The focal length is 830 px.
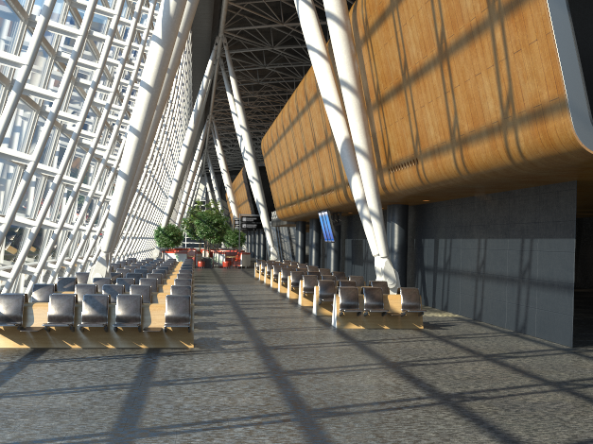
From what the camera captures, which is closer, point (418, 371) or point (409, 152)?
point (418, 371)

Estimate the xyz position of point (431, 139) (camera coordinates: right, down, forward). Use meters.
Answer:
(2.80, -1.70, 17.22)

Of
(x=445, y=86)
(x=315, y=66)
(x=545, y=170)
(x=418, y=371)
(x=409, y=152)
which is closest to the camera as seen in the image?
(x=418, y=371)

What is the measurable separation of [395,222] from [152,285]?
8.79m

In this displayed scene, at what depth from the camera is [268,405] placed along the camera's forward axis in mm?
9169

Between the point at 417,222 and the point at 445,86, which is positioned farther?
the point at 417,222

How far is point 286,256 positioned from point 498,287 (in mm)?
45176

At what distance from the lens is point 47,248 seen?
19235mm

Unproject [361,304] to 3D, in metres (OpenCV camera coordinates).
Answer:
(1.41, 1.78, 17.84)

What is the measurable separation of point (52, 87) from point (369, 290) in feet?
25.8

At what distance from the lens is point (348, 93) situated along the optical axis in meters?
21.4

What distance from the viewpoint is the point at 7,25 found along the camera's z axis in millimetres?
13246

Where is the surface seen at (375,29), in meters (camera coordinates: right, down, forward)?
(1.86, -4.47, 19.60)

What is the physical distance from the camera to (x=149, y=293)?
17025mm

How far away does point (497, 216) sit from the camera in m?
18.8

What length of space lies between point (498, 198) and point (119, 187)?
9354 millimetres

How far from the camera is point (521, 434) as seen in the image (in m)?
7.93

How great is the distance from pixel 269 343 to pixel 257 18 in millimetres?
46353

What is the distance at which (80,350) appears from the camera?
13417mm

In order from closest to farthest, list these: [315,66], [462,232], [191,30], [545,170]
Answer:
1. [545,170]
2. [462,232]
3. [315,66]
4. [191,30]

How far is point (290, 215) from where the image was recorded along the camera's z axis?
4490 centimetres

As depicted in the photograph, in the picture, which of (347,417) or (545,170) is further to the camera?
(545,170)

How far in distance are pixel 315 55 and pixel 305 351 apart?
12.7 metres
